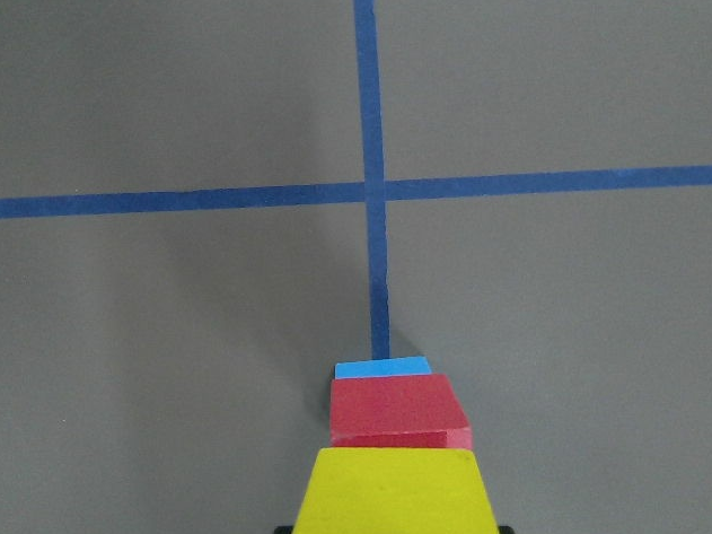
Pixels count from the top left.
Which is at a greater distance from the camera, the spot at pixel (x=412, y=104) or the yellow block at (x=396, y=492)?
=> The spot at pixel (x=412, y=104)
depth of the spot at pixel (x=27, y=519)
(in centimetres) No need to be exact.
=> 30 cm
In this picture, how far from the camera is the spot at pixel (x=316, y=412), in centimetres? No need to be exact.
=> 29 cm
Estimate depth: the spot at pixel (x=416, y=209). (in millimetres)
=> 267 mm
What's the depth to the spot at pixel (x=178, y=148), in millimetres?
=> 257 mm
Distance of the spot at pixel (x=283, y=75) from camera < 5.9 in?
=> No
